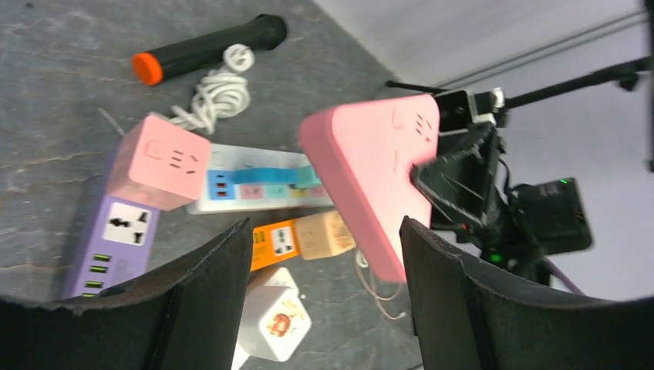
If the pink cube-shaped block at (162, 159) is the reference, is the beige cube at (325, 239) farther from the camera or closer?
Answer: farther
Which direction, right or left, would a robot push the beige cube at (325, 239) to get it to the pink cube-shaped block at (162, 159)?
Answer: left
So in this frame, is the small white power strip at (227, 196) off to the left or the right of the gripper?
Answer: left
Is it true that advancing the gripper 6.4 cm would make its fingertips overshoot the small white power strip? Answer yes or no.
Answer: no
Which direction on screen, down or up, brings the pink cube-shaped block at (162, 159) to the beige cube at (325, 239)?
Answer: down
